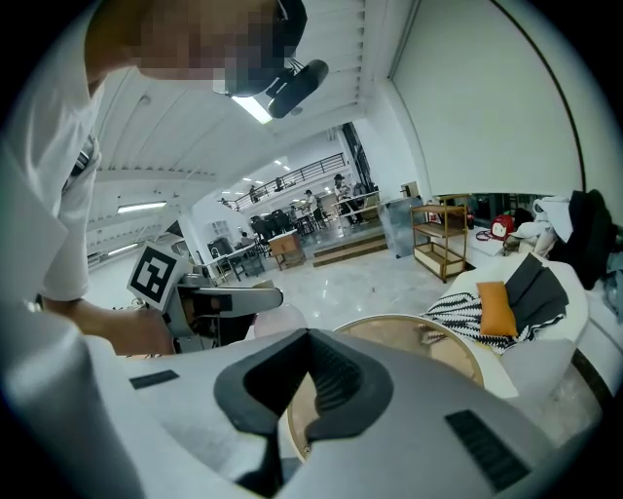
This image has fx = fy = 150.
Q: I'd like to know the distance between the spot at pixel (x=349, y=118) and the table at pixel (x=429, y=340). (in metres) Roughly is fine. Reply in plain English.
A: Around 3.6 m, point to point.
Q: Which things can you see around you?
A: I can see a round table, a sofa with cushions, a wooden shelf cart, a black-and-white square marker, a pile of clothes and a person.
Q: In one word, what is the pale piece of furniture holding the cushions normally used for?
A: Sitting
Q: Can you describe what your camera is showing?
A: A gripper's jaws point toward a round table in a large white room, with a person in white leaning in on the left and a sofa with cushions on the right.
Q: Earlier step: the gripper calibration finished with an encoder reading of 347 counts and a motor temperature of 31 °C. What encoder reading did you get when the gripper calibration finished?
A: 347 counts
